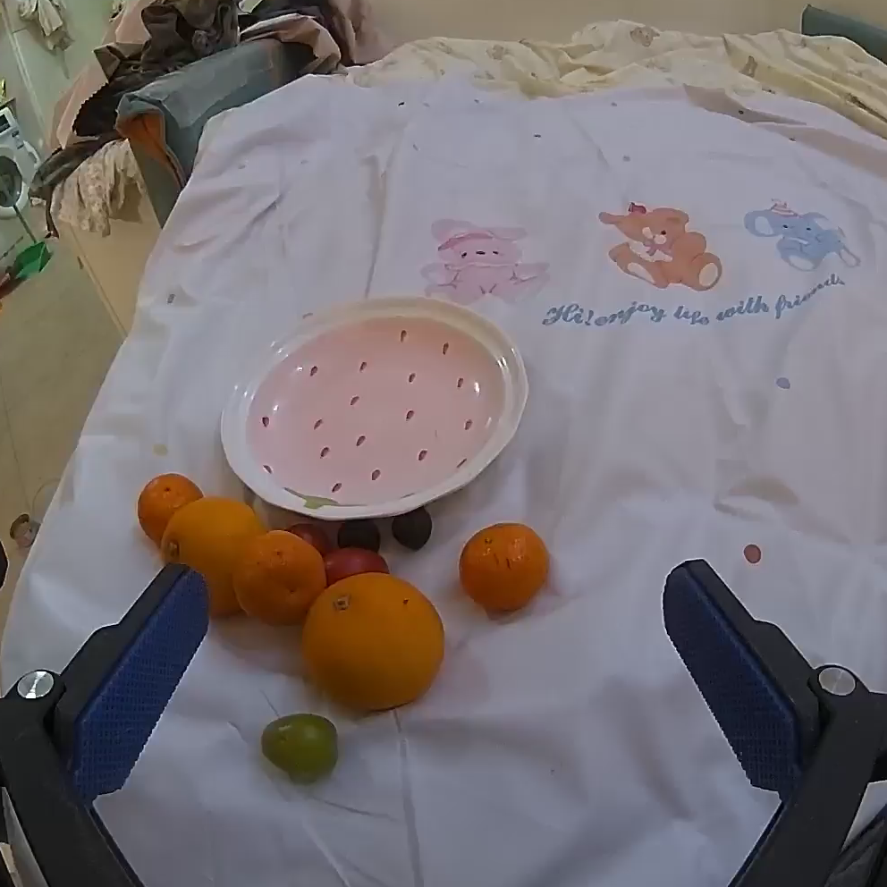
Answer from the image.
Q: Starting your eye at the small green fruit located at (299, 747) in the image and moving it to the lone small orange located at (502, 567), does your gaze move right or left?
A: right
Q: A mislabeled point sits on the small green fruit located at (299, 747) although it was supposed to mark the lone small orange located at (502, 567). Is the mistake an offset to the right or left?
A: left
